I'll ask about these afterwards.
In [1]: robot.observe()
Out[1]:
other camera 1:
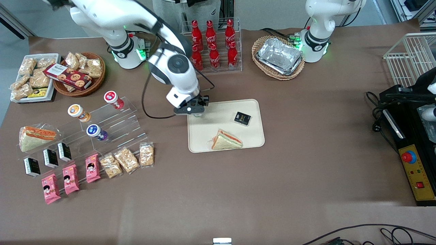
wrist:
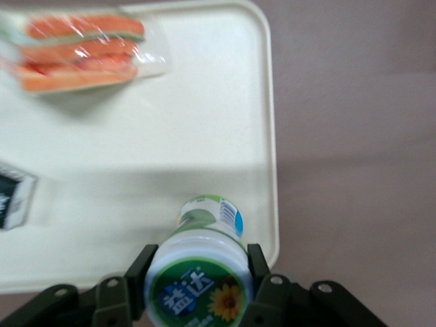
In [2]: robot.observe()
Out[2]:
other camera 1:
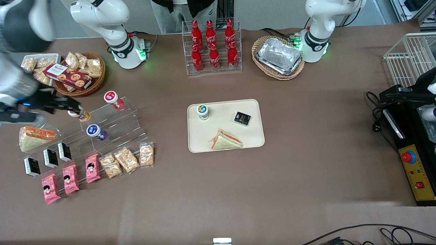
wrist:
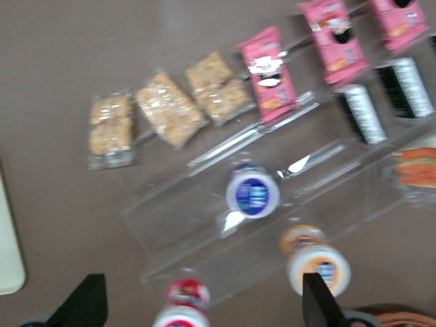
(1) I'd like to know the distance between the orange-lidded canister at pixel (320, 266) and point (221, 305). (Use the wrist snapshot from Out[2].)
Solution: 31.7 cm
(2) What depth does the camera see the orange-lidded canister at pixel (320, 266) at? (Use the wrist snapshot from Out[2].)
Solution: 33.6 cm
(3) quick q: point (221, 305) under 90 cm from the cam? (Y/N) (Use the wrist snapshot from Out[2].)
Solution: Y
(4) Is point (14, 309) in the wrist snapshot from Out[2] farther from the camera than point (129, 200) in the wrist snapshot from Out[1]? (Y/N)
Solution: Y
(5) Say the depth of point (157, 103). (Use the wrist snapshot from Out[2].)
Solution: 51.3 cm
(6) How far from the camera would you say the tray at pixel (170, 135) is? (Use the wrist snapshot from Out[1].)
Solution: 26.3 cm
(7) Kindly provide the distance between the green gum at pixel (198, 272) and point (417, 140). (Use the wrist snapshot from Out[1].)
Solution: 26.1 cm
